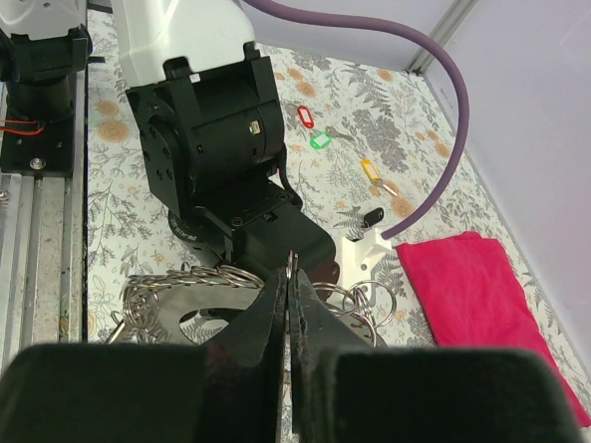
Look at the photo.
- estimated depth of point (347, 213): 23 inches
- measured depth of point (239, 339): 3 inches
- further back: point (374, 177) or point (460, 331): point (374, 177)
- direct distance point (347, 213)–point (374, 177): 4 inches
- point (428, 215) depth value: 26 inches
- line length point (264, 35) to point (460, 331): 26 inches
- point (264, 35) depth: 31 inches
